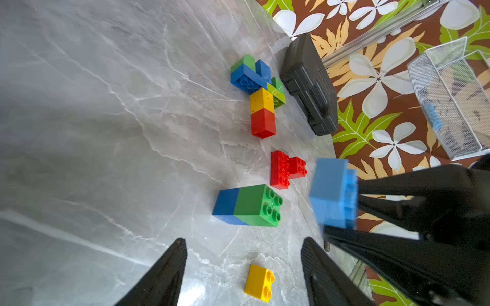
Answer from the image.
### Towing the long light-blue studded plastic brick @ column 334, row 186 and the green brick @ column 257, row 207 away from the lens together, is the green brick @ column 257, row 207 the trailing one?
No

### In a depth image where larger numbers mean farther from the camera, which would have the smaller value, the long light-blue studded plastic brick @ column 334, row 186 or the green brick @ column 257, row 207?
The long light-blue studded plastic brick

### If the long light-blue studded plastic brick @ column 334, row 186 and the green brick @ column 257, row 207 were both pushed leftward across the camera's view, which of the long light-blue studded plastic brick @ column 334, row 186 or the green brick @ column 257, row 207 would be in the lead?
The green brick

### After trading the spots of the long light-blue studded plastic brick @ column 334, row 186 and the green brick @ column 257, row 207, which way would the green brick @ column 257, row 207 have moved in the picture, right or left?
Right

